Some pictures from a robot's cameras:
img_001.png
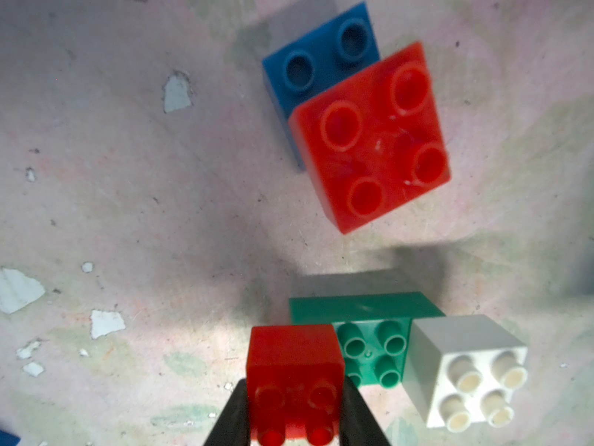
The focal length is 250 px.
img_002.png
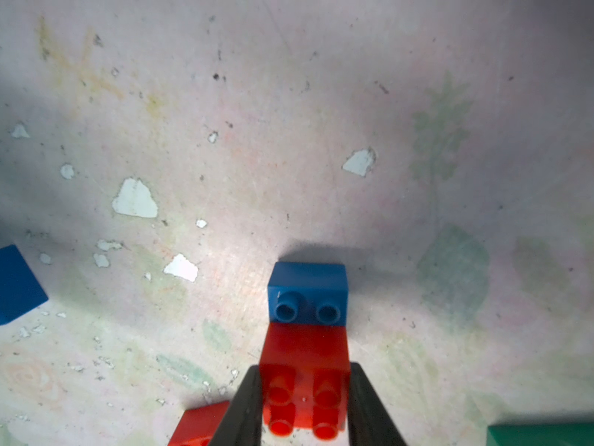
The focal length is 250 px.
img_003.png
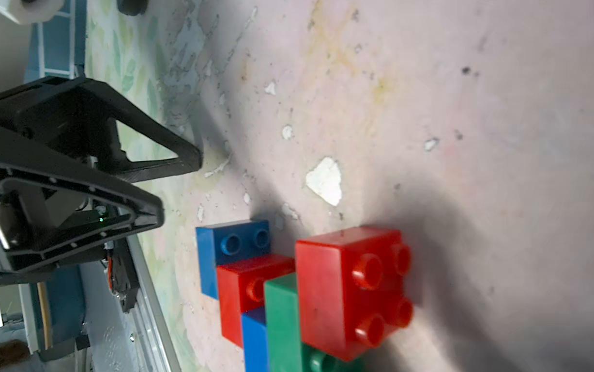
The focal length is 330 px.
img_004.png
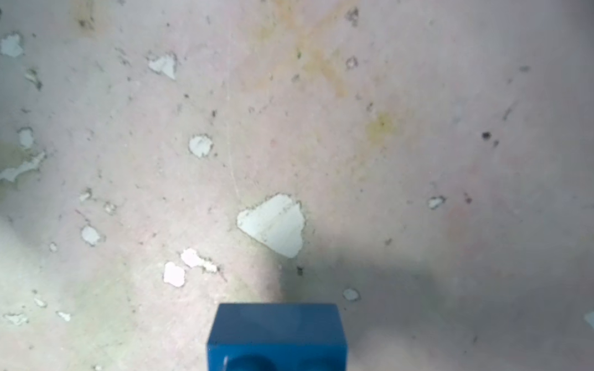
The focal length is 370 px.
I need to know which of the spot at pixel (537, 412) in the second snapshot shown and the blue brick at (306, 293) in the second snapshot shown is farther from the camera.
The spot at pixel (537, 412) in the second snapshot shown
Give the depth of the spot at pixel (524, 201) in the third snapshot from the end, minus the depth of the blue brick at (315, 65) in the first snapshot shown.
33 mm
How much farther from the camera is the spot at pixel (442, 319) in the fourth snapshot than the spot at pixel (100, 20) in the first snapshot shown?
40 mm
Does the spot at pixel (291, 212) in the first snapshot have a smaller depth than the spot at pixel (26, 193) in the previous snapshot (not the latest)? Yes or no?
Yes
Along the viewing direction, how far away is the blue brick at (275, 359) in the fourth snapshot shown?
79 mm
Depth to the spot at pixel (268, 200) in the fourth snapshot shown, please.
116 mm
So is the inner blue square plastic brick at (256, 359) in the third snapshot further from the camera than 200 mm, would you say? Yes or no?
No
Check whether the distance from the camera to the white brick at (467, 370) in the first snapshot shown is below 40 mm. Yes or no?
No
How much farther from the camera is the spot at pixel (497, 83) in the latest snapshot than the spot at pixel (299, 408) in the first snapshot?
31 mm
